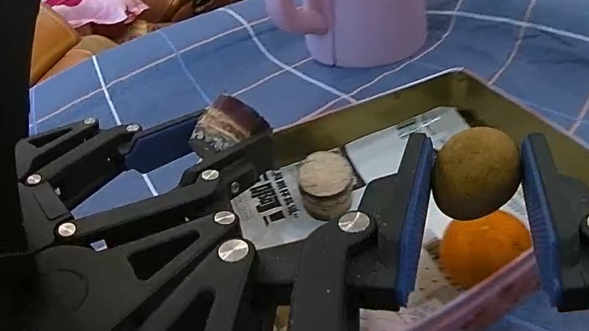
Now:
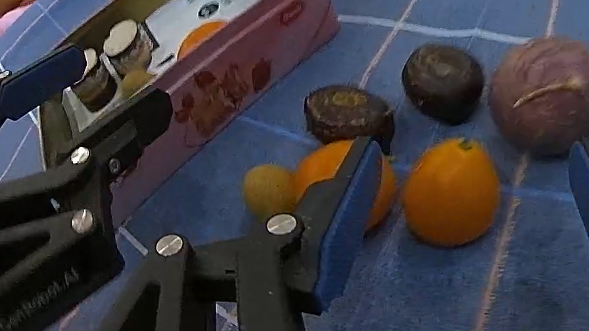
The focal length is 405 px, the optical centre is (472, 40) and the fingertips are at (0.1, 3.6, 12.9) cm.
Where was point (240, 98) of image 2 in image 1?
[517, 300]
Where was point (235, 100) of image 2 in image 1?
[514, 303]
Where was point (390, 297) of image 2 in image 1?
out of view
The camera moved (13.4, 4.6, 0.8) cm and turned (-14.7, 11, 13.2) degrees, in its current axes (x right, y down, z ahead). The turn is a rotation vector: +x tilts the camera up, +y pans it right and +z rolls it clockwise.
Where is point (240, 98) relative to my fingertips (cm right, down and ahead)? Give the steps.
Same point in image 1: (517, 300)
Lens distortion: too large to triangulate
Depth: about 19.0 cm
Right of the camera: about -12.4 cm
Down from the camera: about 3.1 cm
Offset = (right, down, depth) - fingertips = (-12.4, 3.1, 19.0) - (0.1, 3.6, 12.9) = (-12.5, -0.5, 6.1) cm
Would the fingertips close on that exact spot? no
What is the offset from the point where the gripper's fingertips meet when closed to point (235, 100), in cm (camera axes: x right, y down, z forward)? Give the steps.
Same point in image 1: (514, 303)
Lens distortion: too large to triangulate
Depth: about 18.7 cm
Right of the camera: about -12.6 cm
Down from the camera: about 3.2 cm
Offset = (right, down, depth) - fingertips = (-12.6, 3.2, 18.7) - (0.1, 3.6, 12.9) = (-12.7, -0.4, 5.8) cm
Would the fingertips close on that exact spot? no
